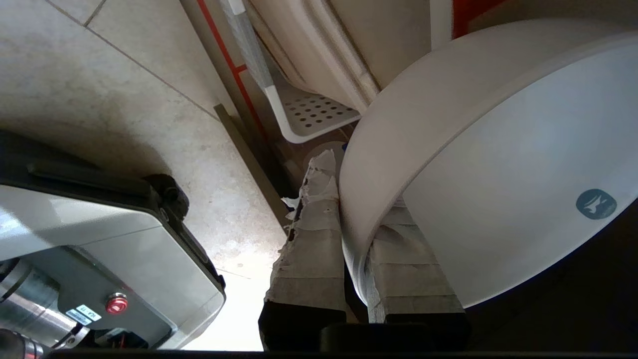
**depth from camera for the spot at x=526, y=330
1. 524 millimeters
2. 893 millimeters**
1

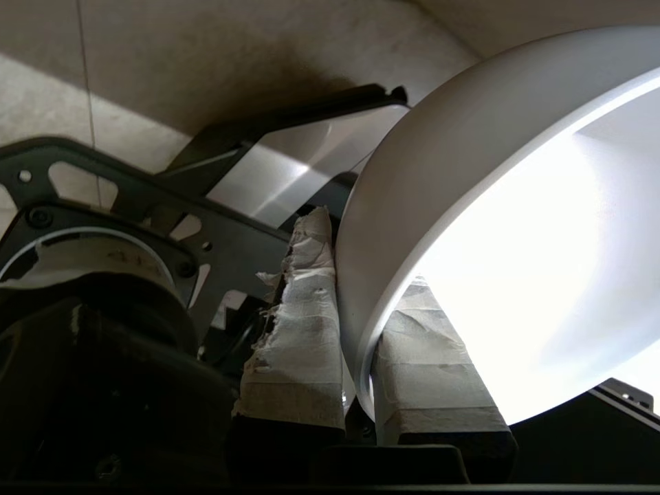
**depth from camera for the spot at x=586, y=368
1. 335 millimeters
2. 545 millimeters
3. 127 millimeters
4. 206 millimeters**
4

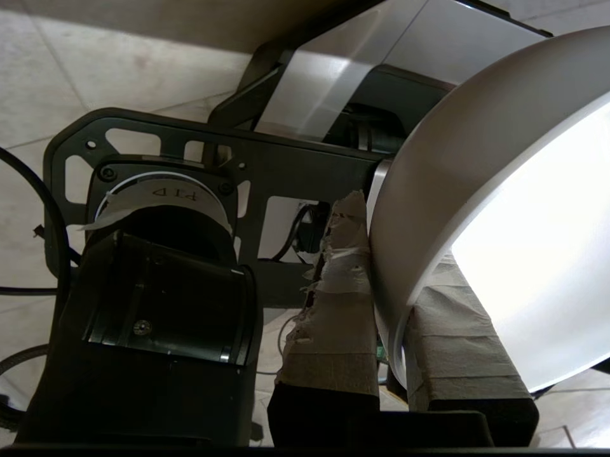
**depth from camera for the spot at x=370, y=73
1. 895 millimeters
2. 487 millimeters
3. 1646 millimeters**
2

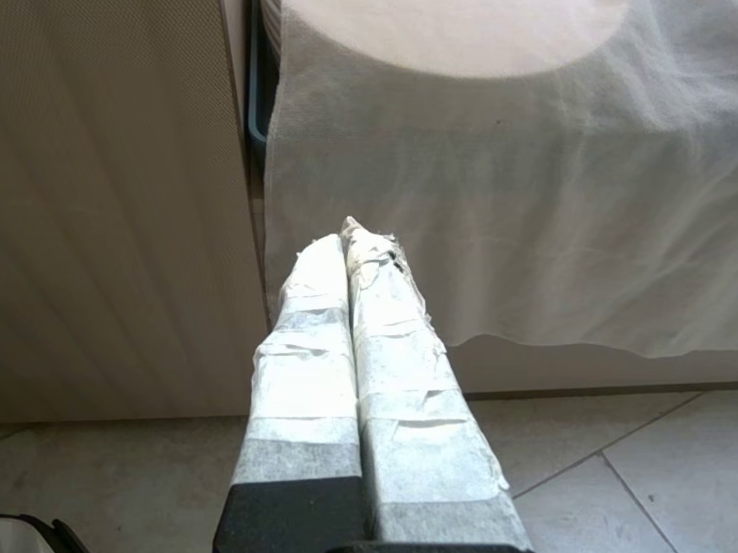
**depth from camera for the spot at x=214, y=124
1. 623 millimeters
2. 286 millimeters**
2

